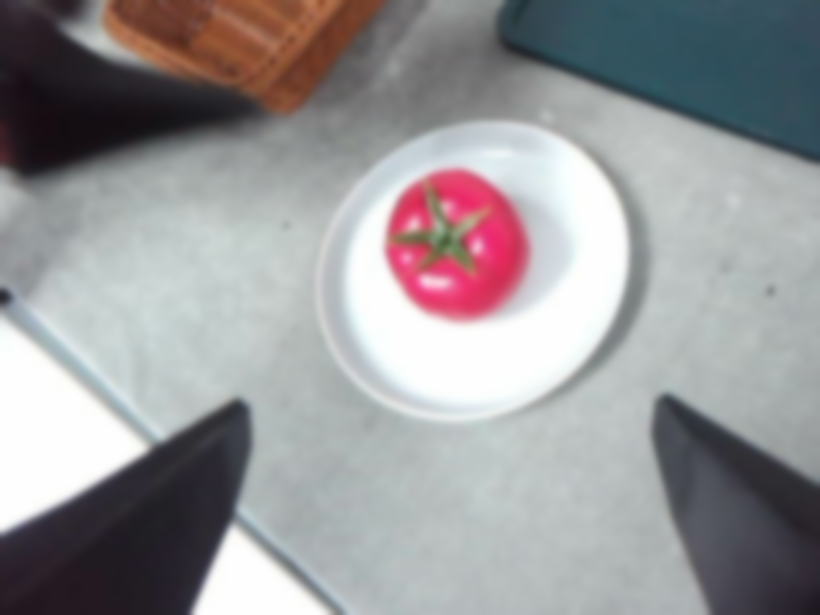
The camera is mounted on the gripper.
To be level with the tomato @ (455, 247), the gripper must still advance 8.3 in.
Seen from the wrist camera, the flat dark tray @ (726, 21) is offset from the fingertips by 6.6 in to the right.
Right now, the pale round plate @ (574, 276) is 10.4 in from the gripper tips.
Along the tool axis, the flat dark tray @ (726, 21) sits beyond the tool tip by 13.2 in.
